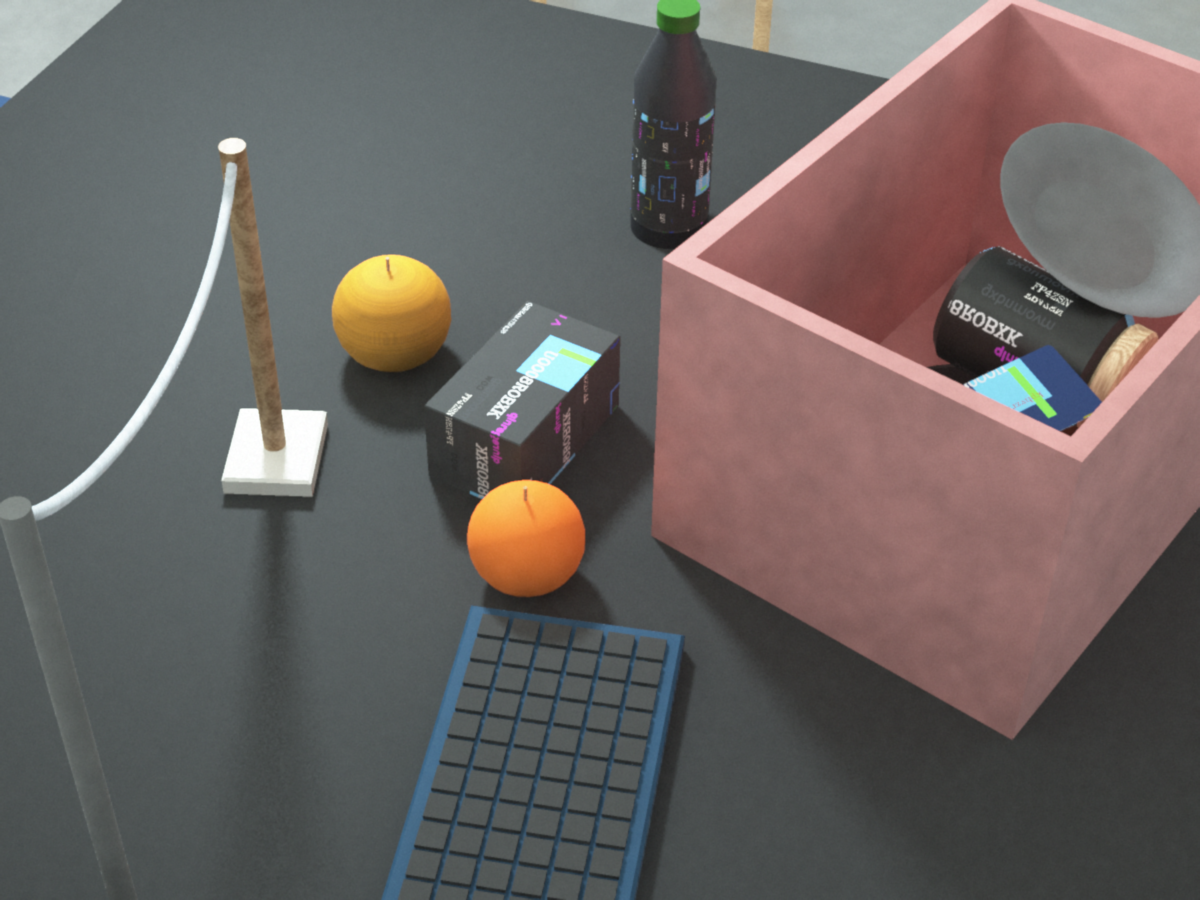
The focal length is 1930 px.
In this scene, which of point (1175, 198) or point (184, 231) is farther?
point (184, 231)

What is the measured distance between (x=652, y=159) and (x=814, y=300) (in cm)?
21.8

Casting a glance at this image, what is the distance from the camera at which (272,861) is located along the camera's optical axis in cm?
104.3

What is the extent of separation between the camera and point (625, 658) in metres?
1.132

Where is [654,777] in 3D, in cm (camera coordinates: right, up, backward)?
(3.0, -18.1, -107.0)

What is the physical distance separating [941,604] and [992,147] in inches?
16.21

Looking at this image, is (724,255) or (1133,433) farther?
(724,255)

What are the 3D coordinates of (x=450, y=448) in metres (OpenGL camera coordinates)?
(-0.095, 0.001, -1.231)

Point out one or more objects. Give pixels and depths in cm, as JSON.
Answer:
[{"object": "box", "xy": [523, 402], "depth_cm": 122.1}, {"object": "plate", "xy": [1104, 218], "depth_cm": 118.7}]

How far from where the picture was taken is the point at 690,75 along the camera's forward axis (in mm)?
1348

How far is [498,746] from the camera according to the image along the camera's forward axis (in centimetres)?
108.0

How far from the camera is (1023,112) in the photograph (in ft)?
4.334

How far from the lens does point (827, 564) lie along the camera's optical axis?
1128 mm

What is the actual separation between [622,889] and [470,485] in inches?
12.71

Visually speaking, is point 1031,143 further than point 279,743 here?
Yes

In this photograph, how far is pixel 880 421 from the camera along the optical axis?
3.391ft

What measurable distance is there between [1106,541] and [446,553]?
40.2cm

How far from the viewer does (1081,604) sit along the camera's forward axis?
1.098 metres
